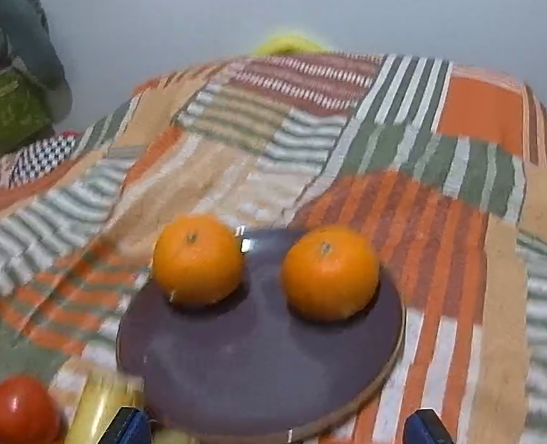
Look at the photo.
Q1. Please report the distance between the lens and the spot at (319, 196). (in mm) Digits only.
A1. 415

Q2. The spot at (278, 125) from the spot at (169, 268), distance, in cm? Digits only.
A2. 29.4

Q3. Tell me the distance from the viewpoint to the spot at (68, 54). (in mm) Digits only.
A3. 1472

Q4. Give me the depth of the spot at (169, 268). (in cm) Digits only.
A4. 29.7

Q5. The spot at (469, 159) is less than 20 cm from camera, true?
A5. no

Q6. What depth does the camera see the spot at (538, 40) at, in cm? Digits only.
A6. 106.4

